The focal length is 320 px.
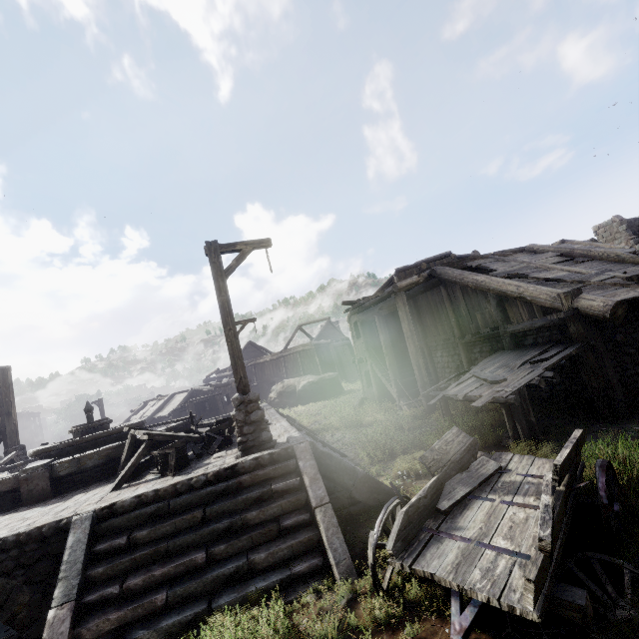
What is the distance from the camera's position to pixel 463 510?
168 inches

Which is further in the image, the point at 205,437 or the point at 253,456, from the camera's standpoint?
the point at 205,437

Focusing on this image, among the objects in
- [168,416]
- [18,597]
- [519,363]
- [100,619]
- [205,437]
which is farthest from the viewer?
[168,416]

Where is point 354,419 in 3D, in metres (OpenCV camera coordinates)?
(1.69, 4.79, 15.25)

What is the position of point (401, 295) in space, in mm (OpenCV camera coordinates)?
(3341, -992, 12961)

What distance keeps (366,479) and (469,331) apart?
329 inches

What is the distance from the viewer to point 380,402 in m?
15.7

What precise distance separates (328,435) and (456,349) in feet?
21.2

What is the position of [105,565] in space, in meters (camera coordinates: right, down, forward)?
(-3.12, 3.59, 4.66)

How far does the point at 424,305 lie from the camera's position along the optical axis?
15.0 m

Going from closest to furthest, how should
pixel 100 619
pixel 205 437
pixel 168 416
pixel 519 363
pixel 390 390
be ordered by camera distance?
pixel 100 619
pixel 205 437
pixel 519 363
pixel 390 390
pixel 168 416

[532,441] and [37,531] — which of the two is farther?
[532,441]

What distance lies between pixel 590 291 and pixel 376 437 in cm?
727

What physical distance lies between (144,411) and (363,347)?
22146 mm

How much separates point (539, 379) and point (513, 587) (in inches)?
224

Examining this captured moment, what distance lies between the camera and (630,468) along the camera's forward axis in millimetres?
4570

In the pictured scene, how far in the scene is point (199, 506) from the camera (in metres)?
5.46

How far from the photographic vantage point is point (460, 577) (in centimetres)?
321

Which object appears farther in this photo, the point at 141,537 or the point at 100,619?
the point at 141,537

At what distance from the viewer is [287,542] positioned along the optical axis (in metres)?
4.89

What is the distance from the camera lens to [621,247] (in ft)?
43.4

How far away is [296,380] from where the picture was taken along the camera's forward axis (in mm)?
27000

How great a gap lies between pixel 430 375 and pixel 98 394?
272ft
